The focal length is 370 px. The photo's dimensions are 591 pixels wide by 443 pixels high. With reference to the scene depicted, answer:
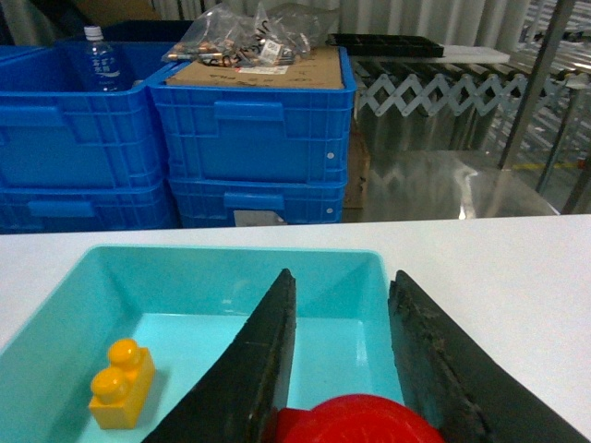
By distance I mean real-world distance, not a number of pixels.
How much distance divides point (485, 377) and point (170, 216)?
2.235 ft

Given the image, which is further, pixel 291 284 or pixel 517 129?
pixel 517 129

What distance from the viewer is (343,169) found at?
630 millimetres

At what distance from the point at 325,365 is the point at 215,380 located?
0.343 m

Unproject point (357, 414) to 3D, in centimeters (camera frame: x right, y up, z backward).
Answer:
(0.9, -3.1, -6.2)

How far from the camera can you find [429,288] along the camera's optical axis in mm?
494

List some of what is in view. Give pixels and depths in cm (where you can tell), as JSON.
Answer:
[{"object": "blue box", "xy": [230, 254]}, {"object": "shelf", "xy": [544, 69], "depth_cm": 117.7}, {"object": "red block", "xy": [355, 420], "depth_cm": 6.1}]

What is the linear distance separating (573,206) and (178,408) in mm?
1287

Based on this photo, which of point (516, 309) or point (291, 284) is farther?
point (516, 309)

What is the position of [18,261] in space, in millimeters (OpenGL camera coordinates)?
(-411, -46, -533)

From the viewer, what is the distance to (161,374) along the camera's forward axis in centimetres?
37.3

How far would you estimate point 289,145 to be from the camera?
23.63 inches

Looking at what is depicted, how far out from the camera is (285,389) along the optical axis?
0.267 ft

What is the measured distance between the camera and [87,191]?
1.981 feet

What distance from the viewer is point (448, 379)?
0.065 m

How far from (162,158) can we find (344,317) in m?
0.417

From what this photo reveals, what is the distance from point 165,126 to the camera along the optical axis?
590 millimetres

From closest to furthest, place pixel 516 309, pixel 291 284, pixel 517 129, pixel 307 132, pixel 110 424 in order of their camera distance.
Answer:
pixel 291 284
pixel 110 424
pixel 516 309
pixel 307 132
pixel 517 129
